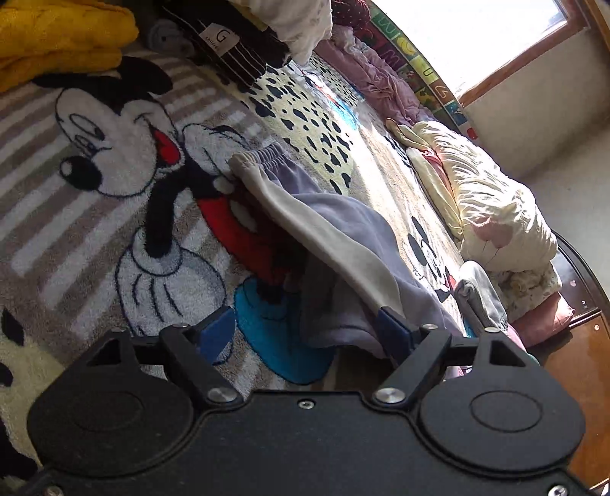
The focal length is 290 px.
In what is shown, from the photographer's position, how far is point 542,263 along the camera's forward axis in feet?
2.84

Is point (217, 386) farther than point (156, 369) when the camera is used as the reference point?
No

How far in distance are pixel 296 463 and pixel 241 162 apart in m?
0.21

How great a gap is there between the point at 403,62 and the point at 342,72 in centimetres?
57.0

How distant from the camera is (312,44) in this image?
12.76 inches

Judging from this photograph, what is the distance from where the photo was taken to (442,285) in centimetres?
52.8

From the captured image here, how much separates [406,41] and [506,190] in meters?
1.01

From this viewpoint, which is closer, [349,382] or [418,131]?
[349,382]

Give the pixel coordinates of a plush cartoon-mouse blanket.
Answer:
[114,161]

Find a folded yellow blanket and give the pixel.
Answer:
(57,39)

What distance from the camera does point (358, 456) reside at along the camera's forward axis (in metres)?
0.04

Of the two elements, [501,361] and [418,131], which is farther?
[418,131]

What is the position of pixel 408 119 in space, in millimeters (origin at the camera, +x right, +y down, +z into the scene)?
(495, -614, 1223)

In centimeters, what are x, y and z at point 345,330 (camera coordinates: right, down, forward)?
(2.4, 5.2, 16.9)

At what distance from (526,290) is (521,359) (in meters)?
1.21

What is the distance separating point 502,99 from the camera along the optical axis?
129.3 centimetres

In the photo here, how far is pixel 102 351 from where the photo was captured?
2.83 inches

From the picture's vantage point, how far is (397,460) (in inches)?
1.58

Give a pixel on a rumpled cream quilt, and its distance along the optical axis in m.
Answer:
[491, 206], 0.814 m

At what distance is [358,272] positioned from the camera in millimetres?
181
